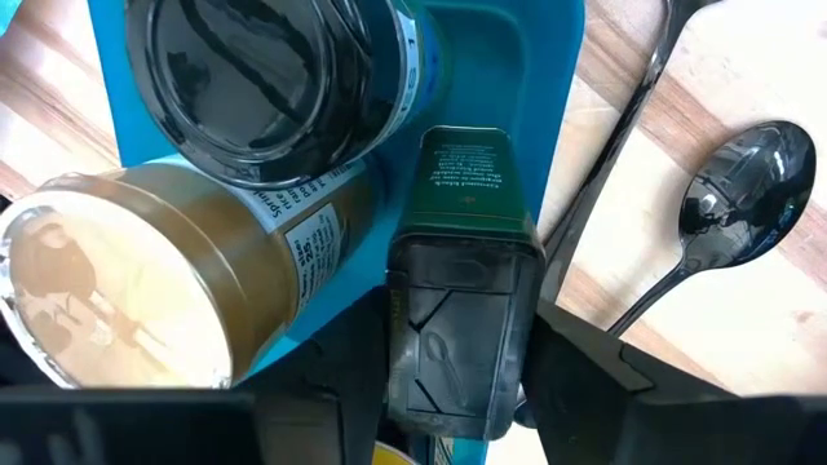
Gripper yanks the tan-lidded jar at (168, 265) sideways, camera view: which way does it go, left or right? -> right
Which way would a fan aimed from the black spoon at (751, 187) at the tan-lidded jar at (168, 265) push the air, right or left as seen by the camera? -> left
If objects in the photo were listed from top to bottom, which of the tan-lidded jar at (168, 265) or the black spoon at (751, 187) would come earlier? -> the black spoon
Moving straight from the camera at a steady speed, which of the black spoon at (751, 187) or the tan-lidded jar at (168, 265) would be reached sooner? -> the tan-lidded jar
